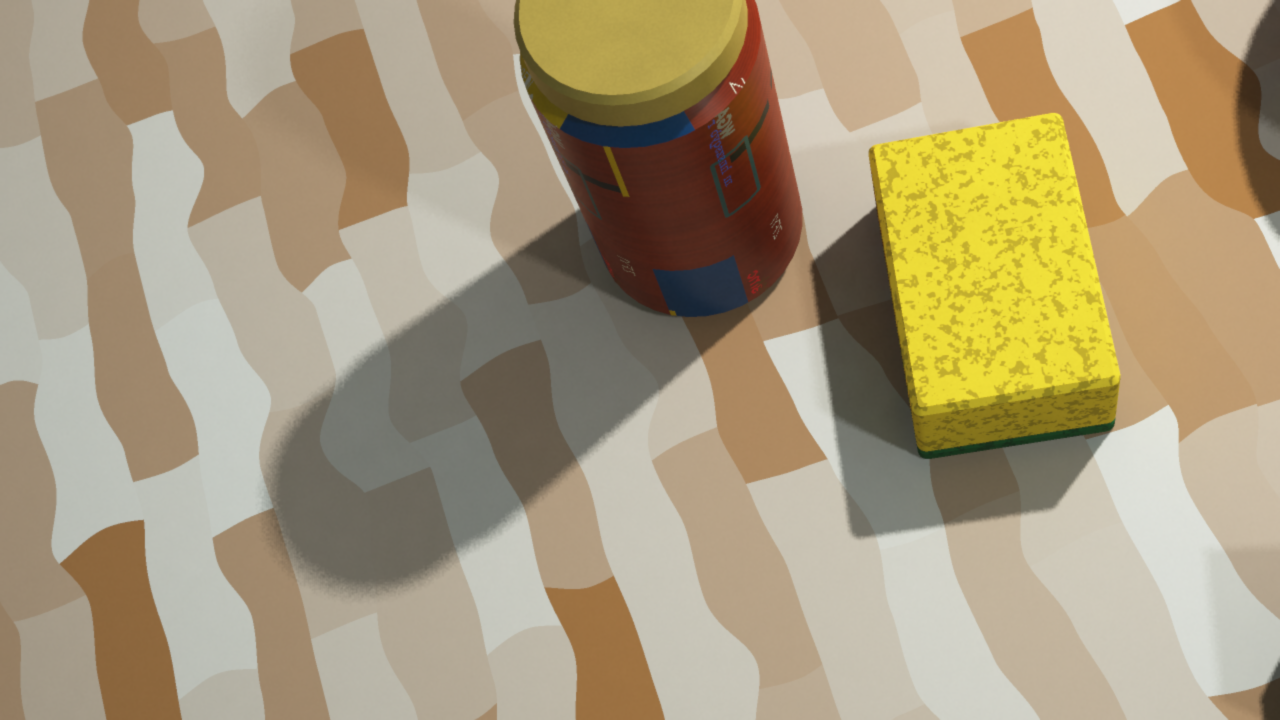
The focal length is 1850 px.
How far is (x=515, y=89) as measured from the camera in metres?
0.669

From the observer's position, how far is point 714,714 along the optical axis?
563mm

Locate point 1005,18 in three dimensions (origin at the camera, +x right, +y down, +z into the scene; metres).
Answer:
(0.127, -0.119, 0.643)

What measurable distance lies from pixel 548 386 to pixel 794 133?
0.404 ft

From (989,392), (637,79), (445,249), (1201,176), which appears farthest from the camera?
(445,249)

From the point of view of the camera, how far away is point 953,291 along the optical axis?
56.1 cm

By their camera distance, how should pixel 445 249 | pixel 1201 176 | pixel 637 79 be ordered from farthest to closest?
pixel 445 249
pixel 1201 176
pixel 637 79

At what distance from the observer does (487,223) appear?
0.648 meters

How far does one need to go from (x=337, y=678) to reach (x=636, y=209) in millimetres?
180

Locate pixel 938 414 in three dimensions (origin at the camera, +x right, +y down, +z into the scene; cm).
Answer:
(8.9, 1.6, 54.9)

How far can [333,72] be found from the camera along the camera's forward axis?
27.05 inches

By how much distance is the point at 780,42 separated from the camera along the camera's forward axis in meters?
0.656

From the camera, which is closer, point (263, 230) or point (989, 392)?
point (989, 392)

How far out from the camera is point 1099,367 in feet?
1.781

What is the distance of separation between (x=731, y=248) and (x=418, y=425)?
0.414 ft

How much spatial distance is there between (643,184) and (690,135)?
2.6 centimetres

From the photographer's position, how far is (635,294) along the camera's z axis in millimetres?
612

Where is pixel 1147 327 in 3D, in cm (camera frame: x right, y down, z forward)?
(16.1, -1.0, 58.7)

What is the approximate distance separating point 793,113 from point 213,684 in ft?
0.898

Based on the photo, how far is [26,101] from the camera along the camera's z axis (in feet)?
2.324

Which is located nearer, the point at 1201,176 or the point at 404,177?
the point at 1201,176

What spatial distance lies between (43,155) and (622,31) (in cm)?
29.3
